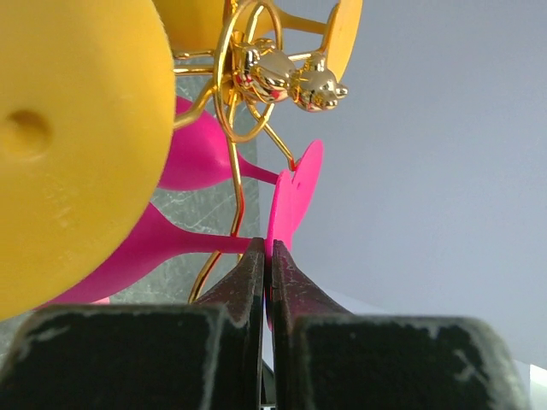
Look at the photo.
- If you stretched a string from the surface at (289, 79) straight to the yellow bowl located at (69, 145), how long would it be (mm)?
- 101 mm.
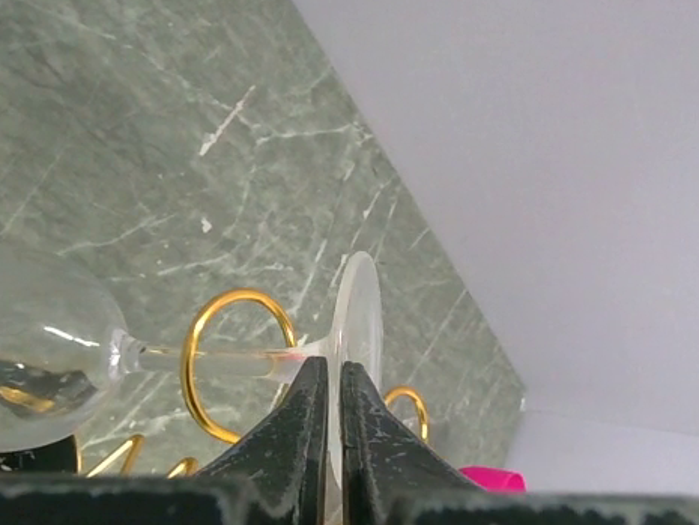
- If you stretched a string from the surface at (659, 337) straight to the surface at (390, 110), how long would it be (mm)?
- 511 mm.
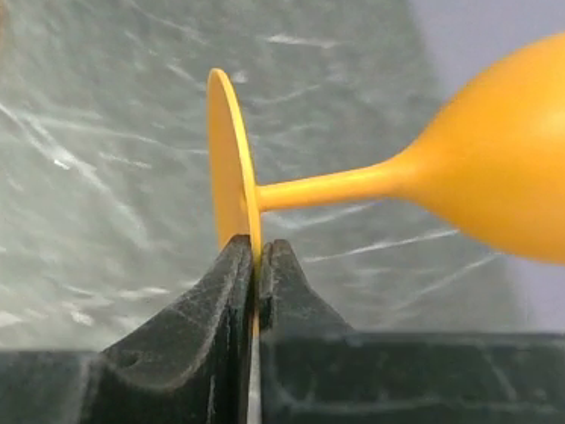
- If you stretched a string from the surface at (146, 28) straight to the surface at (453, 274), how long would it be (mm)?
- 378 mm.
